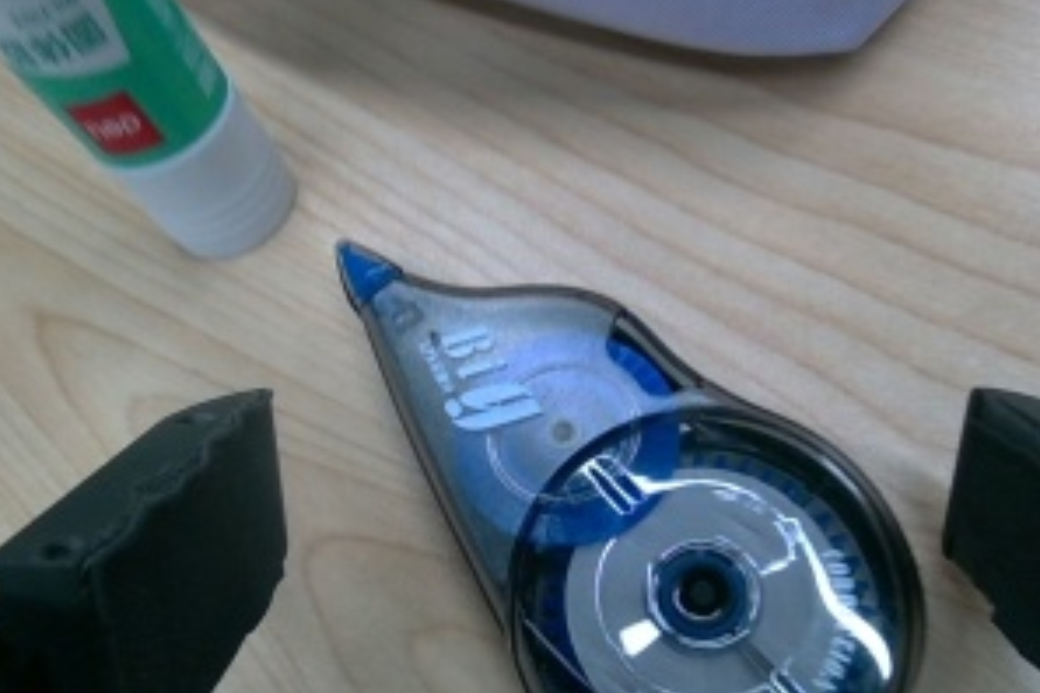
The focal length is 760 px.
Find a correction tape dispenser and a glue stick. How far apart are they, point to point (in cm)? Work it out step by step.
Correction tape dispenser: pixel (653, 558), depth ~ 9.2 cm
Glue stick: pixel (134, 85), depth ~ 10.9 cm
Difference across the image ~ 9.6 cm
Depth difference = 10.9 - 9.2 = 1.7 cm
Straight-line distance = sqrt(difference across the image**2 + depth difference**2) = sqrt(9.6**2 + 1.7**2) = 9.7 cm
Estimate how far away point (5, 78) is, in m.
0.177
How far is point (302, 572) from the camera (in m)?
0.114
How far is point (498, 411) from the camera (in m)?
0.104
